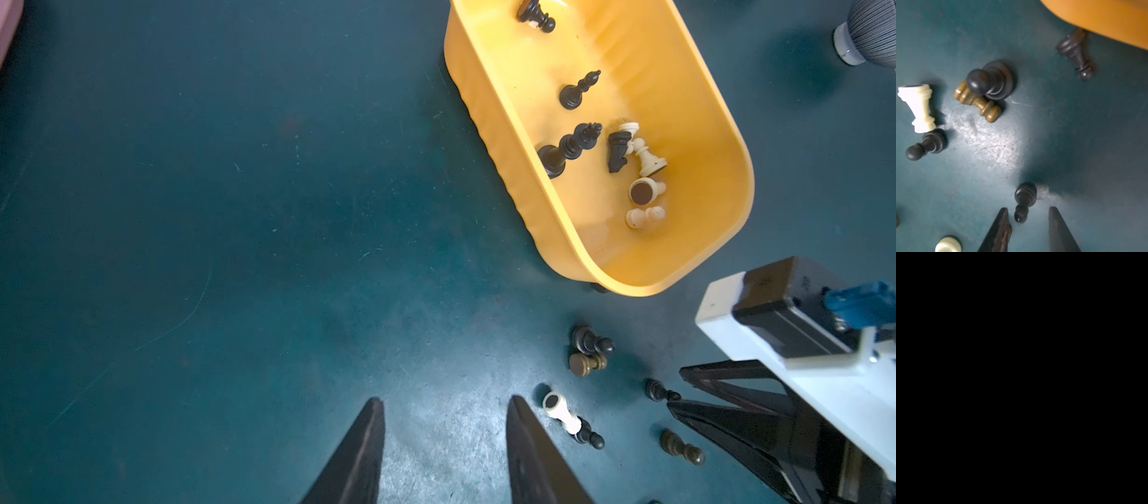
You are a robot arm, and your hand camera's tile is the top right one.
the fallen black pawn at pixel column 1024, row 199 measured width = 1.3 cm.
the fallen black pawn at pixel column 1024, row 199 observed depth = 10.8 cm.
